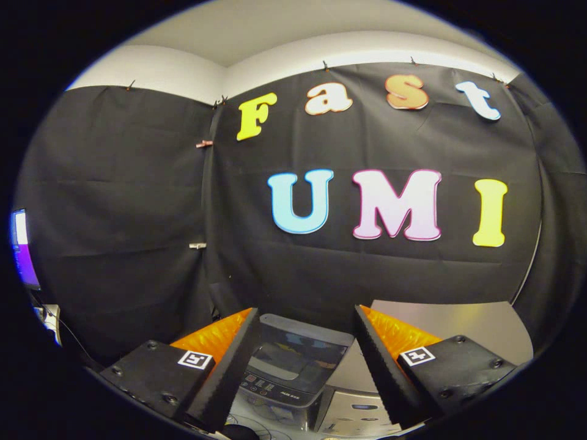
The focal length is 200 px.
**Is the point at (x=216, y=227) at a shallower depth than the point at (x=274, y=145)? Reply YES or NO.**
NO

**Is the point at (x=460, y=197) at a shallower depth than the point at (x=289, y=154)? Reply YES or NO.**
YES

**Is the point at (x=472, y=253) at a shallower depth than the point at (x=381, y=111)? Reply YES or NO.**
YES

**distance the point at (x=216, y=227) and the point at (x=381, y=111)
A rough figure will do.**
around 117 centimetres

